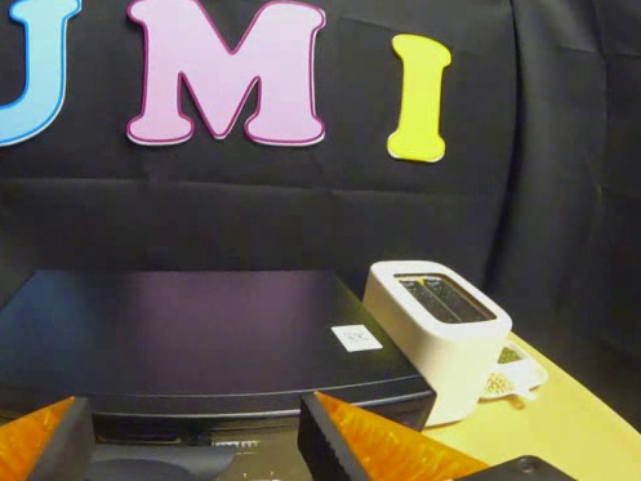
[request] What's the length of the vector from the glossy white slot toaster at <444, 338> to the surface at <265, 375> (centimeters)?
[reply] 23.1
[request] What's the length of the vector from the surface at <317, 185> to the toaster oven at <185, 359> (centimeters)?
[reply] 59.5
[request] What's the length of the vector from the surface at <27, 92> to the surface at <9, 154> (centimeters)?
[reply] 12.8
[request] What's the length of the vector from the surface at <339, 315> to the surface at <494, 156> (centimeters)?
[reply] 84.3
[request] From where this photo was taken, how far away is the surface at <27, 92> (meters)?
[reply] 0.531
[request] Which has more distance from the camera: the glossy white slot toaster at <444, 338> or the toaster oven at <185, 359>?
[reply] glossy white slot toaster
